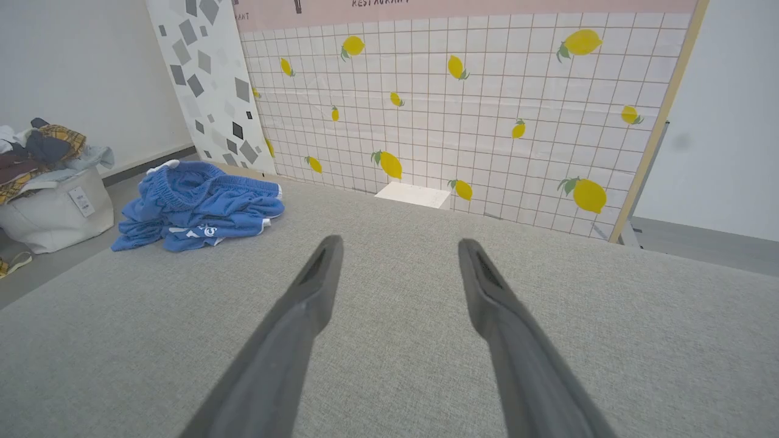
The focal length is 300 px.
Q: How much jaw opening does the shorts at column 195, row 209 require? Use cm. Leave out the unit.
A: 11.4
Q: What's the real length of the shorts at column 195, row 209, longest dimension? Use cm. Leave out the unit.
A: 20.2
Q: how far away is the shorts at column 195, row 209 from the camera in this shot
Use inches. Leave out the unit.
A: 14.0
